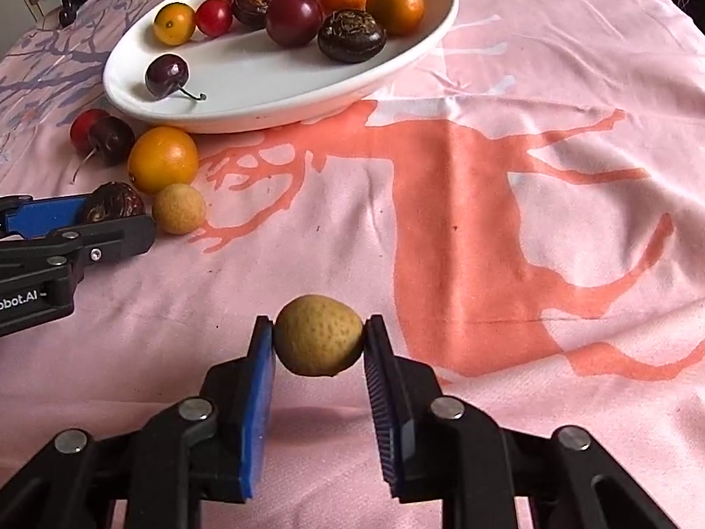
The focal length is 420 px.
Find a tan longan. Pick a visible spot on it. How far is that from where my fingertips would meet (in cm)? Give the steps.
Where the fingertips would meet: at (325, 339), depth ≈ 12.9 cm
Tan longan: at (318, 334), depth ≈ 10.9 cm
Forward = object depth - fingertip depth = 10.9 - 12.9 = -2.0 cm
Right of the fingertips ≈ -0.2 cm
Down from the fingertips ≈ -0.7 cm
Straight-line distance = sqrt(forward^2 + right^2 + down^2) = sqrt((-2.0)^2 + (-0.2)^2 + (-0.7)^2) = 2.1 cm
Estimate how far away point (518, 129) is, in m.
0.196
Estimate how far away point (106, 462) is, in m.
0.064
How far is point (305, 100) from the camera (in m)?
0.189
